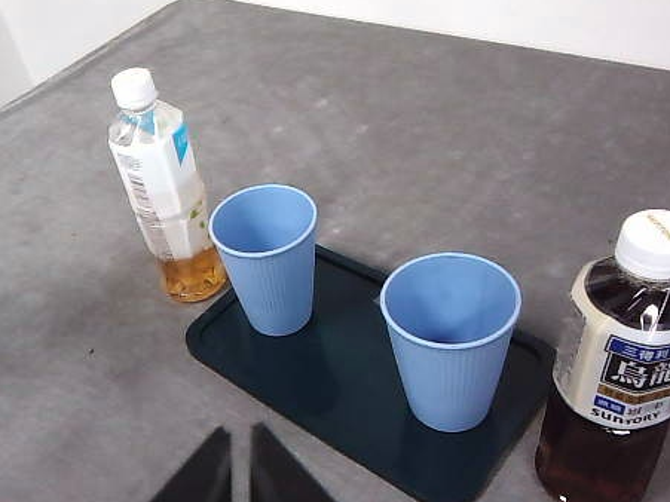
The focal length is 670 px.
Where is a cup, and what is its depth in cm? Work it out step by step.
Location: (449, 303)
Edge pixels: (416, 415), (464, 255)
Span in pixels = √((464 - 416)² + (415 - 255)²) = 167 px
Real span ≈ 11.7 cm
Distance = focal length × real span / span in pixels = 670 × 11.7 / 167 = 46.9 cm
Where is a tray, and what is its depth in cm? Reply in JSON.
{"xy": [330, 377], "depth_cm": 52.0}
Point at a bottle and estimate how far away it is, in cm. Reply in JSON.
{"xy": [627, 355], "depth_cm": 31.5}
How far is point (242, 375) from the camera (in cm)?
53.8
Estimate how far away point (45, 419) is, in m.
0.55
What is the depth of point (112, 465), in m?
0.51
